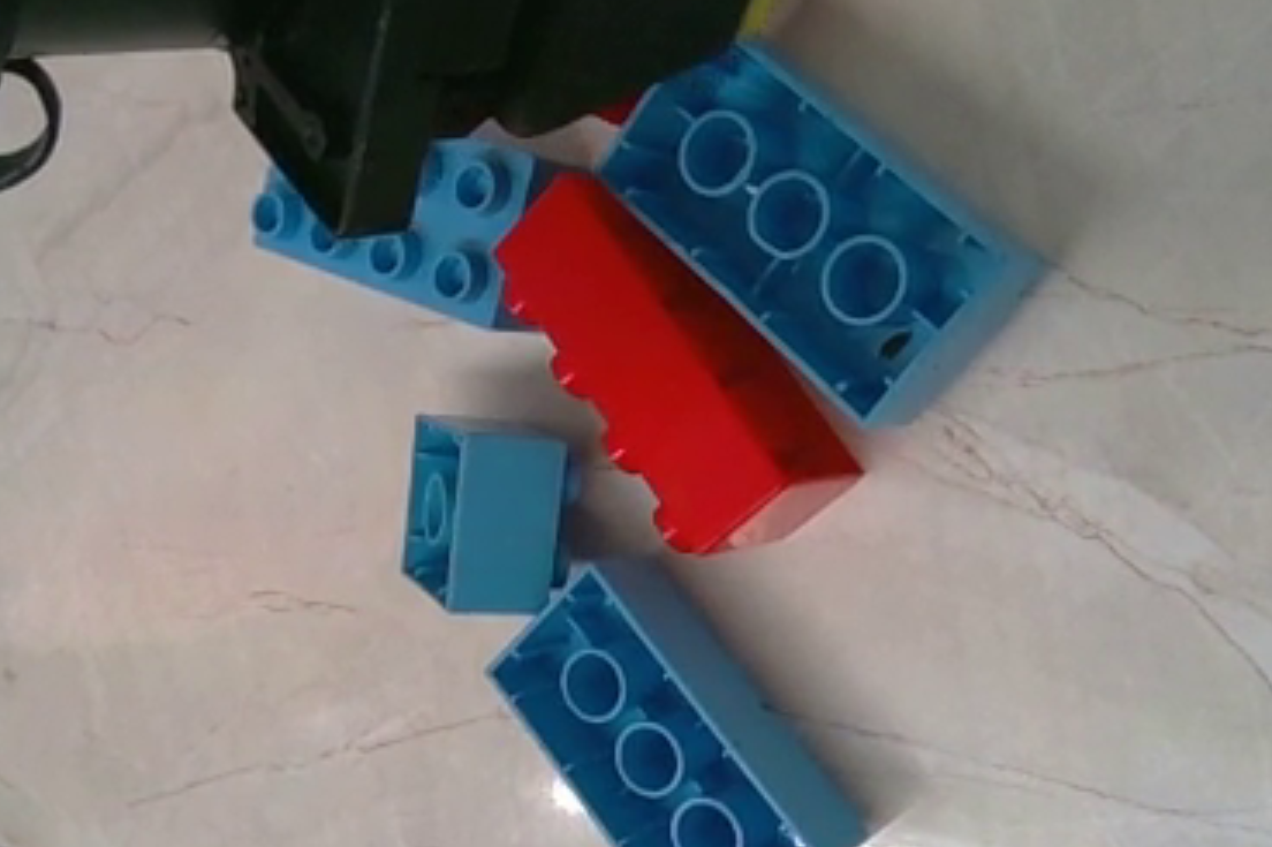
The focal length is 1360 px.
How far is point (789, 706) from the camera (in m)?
0.238
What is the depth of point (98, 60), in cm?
32.9
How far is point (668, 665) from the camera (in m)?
0.224
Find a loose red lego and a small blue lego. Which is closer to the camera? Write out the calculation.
Loose red lego: at (682, 392), depth ≈ 21.0 cm
Small blue lego: at (489, 513), depth ≈ 23.6 cm
Depths: 21.0 < 23.6
Closer to the camera: loose red lego
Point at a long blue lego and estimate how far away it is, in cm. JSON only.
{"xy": [682, 762], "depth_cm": 22.6}
